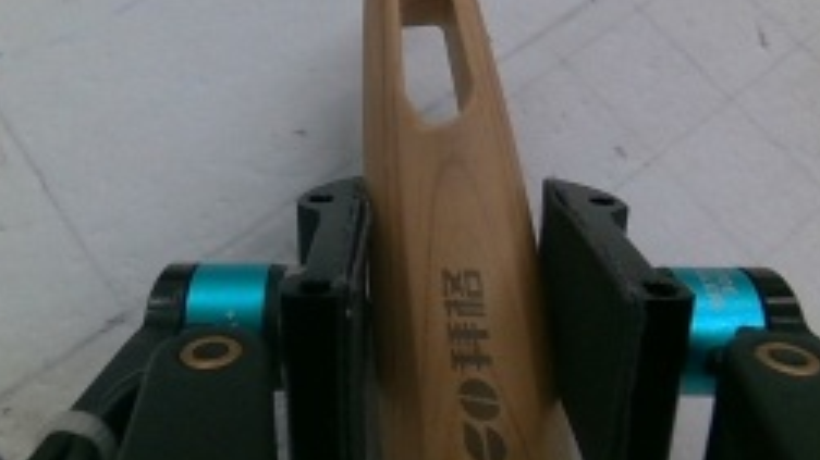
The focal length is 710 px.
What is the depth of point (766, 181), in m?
0.122
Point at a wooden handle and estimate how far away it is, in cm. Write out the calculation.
Location: (436, 141)
Edge pixels: (375, 294), (536, 269)
Apparent size = sqrt((536 - 375)**2 + (294 - 269)**2) = 163 px
Actual size ~ 1.9 cm
Depth = focal length * actual size / apparent size = 710 * 1.9 / 163 = 8.3 cm
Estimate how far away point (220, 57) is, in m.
0.128
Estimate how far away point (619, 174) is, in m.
0.122
